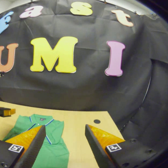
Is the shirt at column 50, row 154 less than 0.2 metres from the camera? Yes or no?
No.
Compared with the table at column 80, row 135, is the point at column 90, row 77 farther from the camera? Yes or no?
Yes.
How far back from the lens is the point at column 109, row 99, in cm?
72.5
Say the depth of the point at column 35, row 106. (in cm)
64.6
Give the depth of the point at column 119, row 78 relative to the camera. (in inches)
26.7
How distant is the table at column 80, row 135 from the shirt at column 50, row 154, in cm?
22.3
